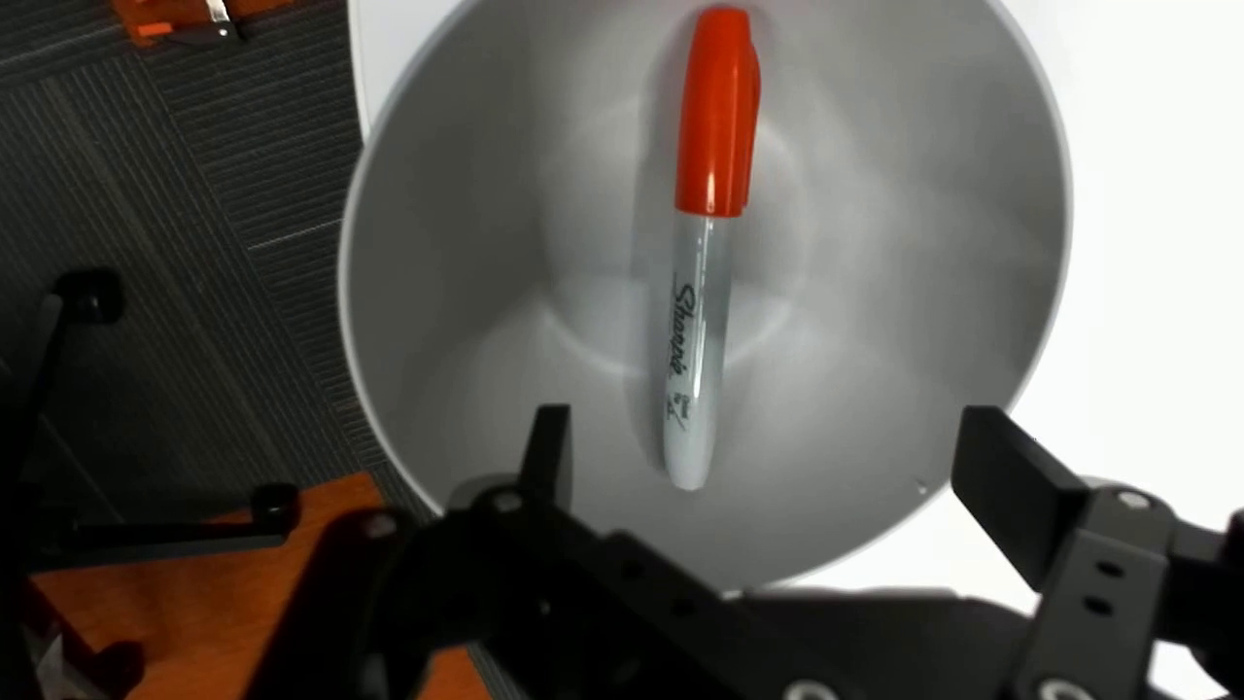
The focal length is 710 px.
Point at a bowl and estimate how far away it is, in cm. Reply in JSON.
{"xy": [900, 241], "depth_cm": 21.2}
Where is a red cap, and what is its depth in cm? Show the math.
Location: (723, 66)
Edge pixels: (683, 107), (756, 115)
Span in the image = sqrt((756 - 683)^2 + (115 - 107)^2) = 73 px
Real span ≈ 2.0 cm
Depth = focal length * real span / span in the image = 710 * 2.0 / 73 = 19.5 cm
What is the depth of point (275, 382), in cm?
102.3
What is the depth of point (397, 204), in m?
0.158
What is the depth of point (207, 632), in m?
1.171
